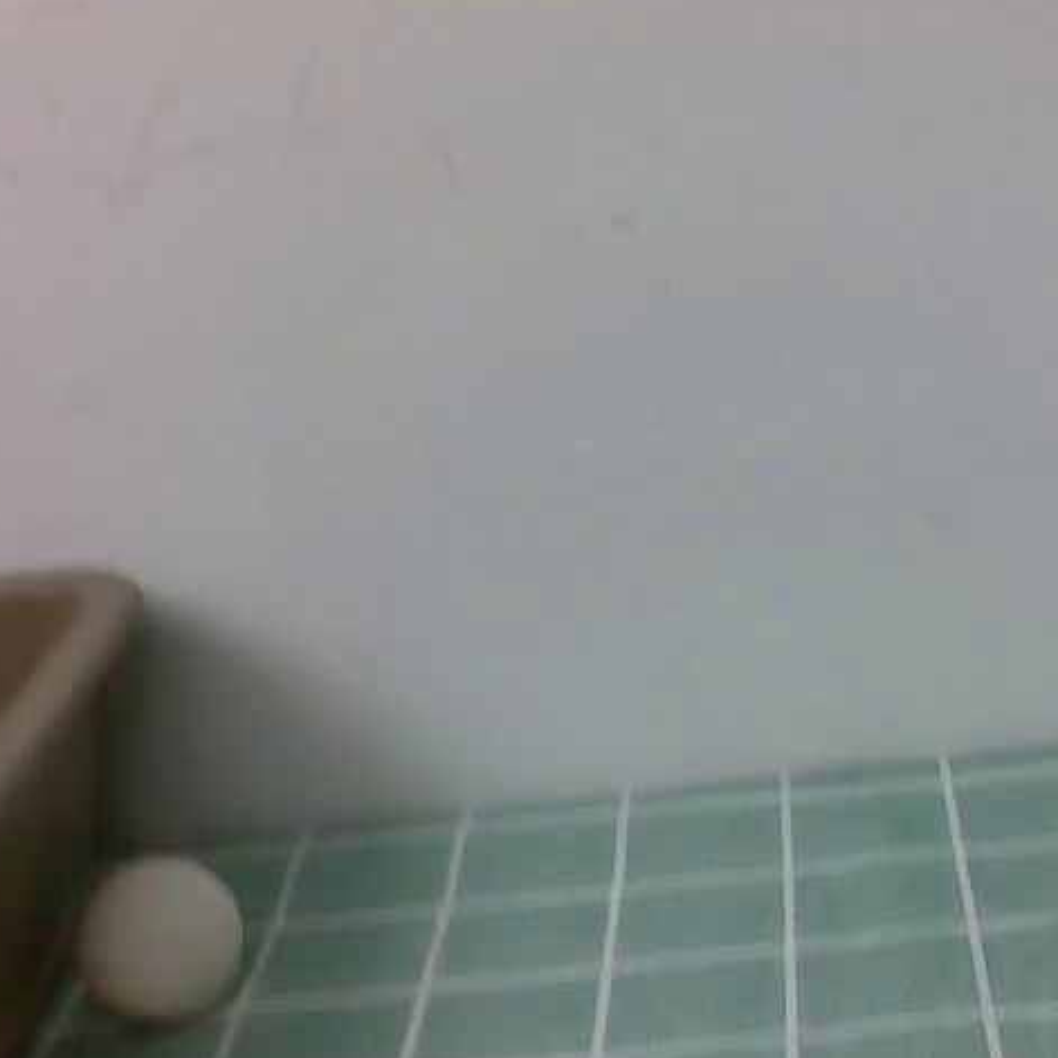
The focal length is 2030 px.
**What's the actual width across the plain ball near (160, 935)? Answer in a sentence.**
The plain ball near (160, 935) measures 3.9 centimetres across.

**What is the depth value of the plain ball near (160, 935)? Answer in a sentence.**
The plain ball near (160, 935) has a depth from the camera of 51.3 centimetres.

